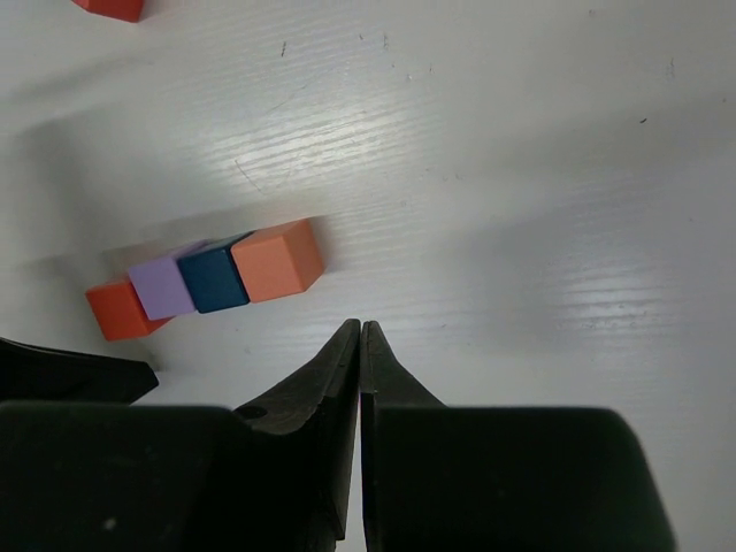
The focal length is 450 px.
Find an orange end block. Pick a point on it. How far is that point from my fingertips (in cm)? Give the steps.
Where the fingertips would meet: pixel (360, 330), depth: about 14.9 cm
Orange end block: pixel (277, 259), depth: about 20.4 cm
Ahead = object depth - fingertip depth = 20.4 - 14.9 = 5.5 cm
Right of the fingertips: about -4.0 cm
Down from the fingertips: about -2.5 cm
Straight-line distance = sqrt(ahead^2 + right^2 + down^2) = sqrt(5.5^2 + (-4.0)^2 + (-2.5)^2) = 7.2 cm
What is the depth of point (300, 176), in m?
0.22
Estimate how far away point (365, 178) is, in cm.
21.4
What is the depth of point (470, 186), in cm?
20.6
